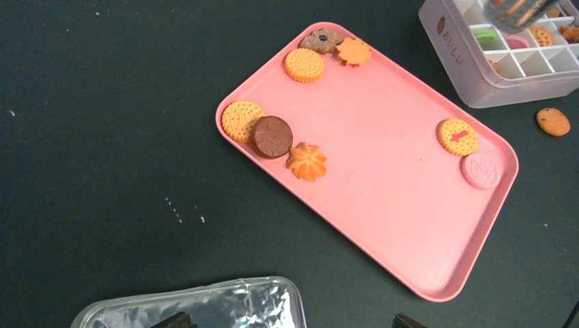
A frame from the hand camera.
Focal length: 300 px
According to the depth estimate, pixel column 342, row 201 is 308 millimetres from the camera.
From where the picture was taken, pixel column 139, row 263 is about 265 millimetres away.
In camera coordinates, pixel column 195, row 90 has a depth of 339 millimetres.
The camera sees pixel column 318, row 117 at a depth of 343 millimetres.
